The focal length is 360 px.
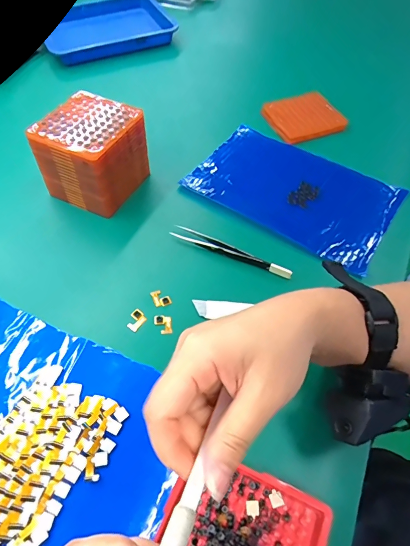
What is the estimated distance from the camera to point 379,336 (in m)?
0.24

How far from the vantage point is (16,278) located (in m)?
0.34

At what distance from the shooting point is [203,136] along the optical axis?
47.6 centimetres

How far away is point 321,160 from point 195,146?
160mm

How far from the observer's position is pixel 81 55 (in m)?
0.56

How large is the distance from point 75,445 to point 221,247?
0.690ft

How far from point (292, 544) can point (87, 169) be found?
339 mm

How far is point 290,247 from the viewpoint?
0.37 metres

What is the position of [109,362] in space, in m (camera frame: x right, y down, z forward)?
(-0.079, 0.075, 0.296)

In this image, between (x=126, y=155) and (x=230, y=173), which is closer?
(x=126, y=155)

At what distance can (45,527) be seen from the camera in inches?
9.14

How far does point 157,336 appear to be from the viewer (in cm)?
31.0

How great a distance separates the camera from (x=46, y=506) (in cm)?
23.8

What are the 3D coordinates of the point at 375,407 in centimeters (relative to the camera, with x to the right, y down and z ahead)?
(10.5, 8.2, 21.9)

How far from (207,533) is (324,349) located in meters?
0.14

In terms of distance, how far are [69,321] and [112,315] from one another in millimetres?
38

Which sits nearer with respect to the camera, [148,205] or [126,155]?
[126,155]

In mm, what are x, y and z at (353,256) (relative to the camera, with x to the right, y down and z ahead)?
(150, -17, 362)

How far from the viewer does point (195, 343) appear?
185 millimetres

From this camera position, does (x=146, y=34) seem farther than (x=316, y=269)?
Yes

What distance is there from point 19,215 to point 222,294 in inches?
9.49

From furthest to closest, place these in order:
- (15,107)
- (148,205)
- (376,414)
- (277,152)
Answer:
(15,107), (277,152), (148,205), (376,414)

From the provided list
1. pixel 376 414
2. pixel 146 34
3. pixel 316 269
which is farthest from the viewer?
pixel 146 34
